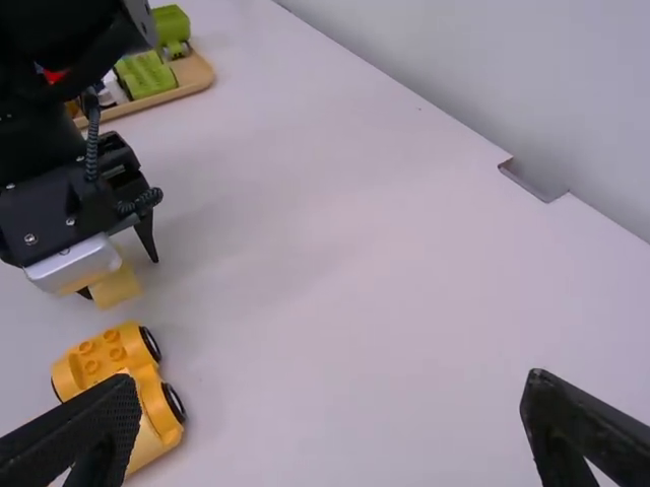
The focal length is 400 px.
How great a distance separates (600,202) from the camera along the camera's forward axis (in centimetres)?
37.8

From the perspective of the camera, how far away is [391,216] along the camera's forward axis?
0.365 meters

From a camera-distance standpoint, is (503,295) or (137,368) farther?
(503,295)

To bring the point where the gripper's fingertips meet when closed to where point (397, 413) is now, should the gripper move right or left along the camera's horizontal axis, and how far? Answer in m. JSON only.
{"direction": "right", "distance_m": 0.045}

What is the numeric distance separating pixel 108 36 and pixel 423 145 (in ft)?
1.036

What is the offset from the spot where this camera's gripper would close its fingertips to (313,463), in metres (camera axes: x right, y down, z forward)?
(-0.008, 0.094, 0.141)

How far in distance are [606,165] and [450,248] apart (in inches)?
6.66

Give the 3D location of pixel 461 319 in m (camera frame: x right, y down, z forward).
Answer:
(0.101, 0.053, 0.296)

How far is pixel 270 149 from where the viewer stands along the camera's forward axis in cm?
43.3

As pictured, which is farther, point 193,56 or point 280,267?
point 193,56

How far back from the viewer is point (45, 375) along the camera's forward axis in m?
0.276

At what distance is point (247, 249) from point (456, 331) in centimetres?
18.2

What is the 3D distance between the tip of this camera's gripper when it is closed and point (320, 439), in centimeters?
17.2

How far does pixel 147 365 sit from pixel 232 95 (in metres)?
0.370

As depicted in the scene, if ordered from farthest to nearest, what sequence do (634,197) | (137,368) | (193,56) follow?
(193,56) > (634,197) > (137,368)

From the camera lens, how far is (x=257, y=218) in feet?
1.206

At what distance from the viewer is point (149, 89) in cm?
48.1

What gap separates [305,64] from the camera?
1.832 feet

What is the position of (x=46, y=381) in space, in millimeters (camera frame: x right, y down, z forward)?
(-194, 93, 273)

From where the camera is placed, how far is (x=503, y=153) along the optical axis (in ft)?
1.380

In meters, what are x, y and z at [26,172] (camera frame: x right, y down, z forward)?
(-0.174, -0.044, 0.230)

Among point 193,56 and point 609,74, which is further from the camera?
point 193,56

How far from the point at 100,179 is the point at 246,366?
0.151 metres

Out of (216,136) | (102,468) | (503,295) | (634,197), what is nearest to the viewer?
(102,468)

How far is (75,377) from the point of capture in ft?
0.800

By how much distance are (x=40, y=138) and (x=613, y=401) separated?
38.8 centimetres

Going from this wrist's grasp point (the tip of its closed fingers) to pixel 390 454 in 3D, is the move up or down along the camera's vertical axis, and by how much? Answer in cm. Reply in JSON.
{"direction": "down", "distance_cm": 8.9}
